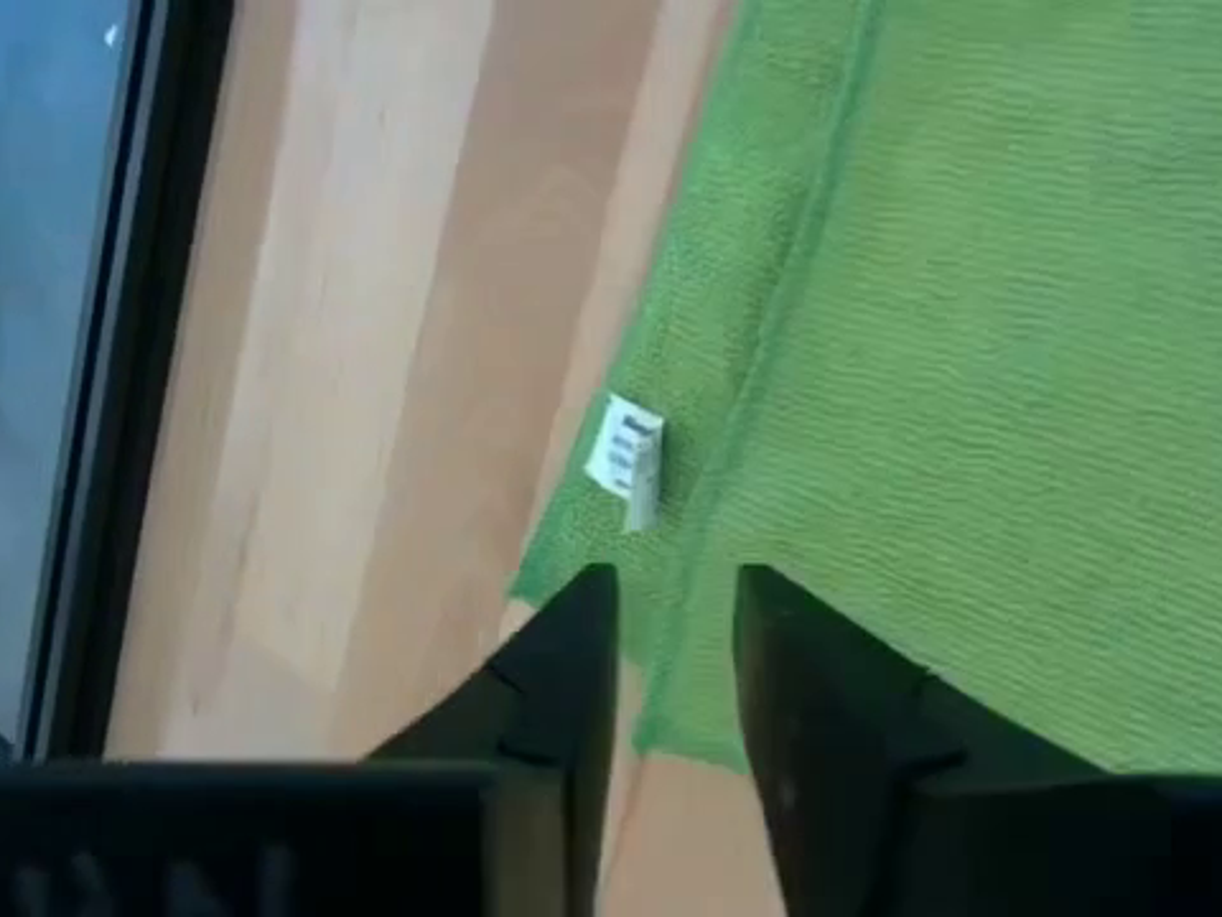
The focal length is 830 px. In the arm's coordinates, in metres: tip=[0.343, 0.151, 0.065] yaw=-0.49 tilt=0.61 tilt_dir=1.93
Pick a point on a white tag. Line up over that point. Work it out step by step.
White tag: pixel (622, 464)
Spot straight below the gripper: (815, 568)
Offset right in the picture ≈ -0.044 m
Offset up in the picture ≈ 0.022 m
Picture right, in the arm's axes = (cos(yaw), sin(yaw)) = (cos(-0.49), sin(-0.49)) = (0.882, -0.471)
Picture up, in the arm's axes = (-sin(yaw), cos(yaw)) = (0.471, 0.882)
Move = offset right × picture right + offset up × picture up = -0.044 × (0.882, -0.471) + 0.022 × (0.471, 0.882) = (-0.028, 0.040) m
Goal = tip + move = (0.343, 0.151) + (-0.028, 0.040) = (0.315, 0.191) m
Distance to move = √((-0.028)² + 0.040²) = 0.049 m
Lined up before moving (within 0.02 m)? 0.049 ≥ 0.02, so no
